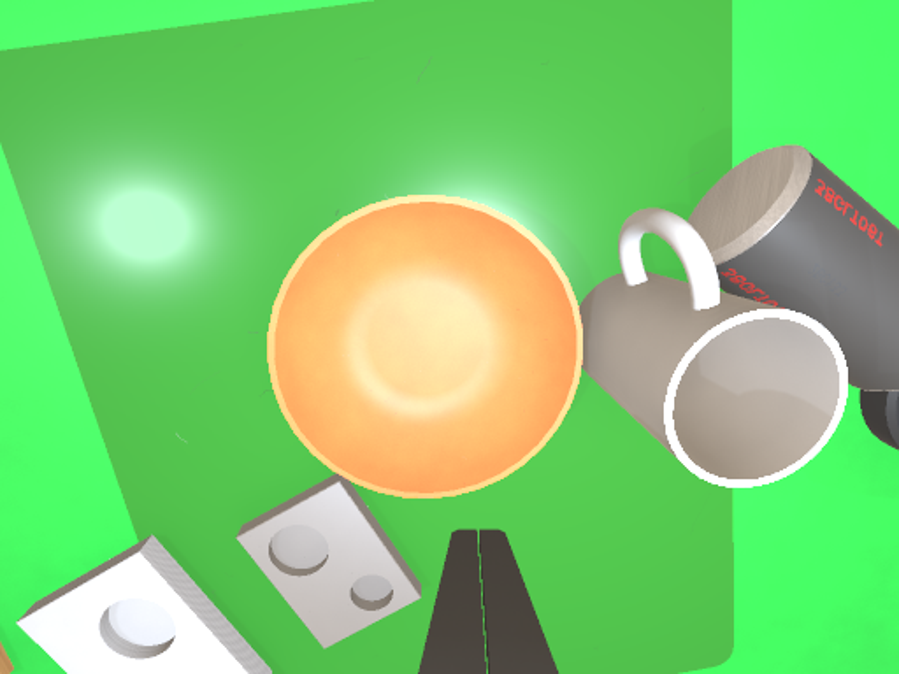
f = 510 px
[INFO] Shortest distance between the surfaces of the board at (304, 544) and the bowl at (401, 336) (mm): 26 millimetres
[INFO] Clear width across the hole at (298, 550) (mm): 34 millimetres
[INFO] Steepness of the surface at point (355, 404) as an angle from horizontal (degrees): 36°
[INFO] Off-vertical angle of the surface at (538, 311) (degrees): 45°
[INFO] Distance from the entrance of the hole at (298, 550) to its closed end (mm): 6 millimetres
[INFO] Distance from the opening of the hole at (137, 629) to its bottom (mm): 9 millimetres
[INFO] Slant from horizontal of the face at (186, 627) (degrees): 0°
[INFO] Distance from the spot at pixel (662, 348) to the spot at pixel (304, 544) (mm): 226 millimetres
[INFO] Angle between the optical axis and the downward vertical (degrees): 15°
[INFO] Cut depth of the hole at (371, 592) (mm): 8 millimetres
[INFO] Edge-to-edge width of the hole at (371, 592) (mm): 25 millimetres
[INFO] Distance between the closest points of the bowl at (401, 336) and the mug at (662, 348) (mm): 6 millimetres
